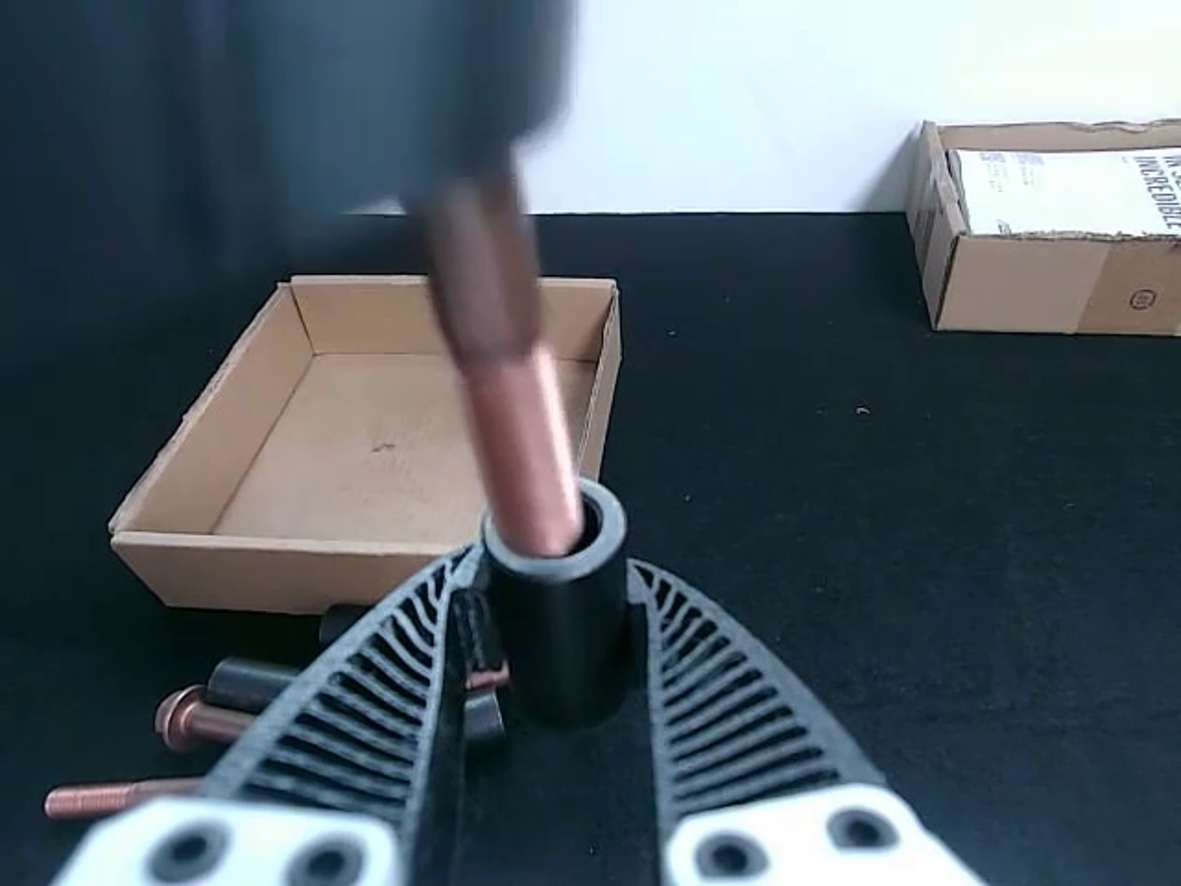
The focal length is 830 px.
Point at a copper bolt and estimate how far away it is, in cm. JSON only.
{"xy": [187, 720], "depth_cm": 27.2}
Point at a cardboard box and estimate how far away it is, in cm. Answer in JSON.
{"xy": [314, 478], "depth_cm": 35.4}
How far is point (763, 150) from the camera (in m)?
0.431
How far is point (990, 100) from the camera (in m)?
0.403
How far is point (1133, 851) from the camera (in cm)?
22.7
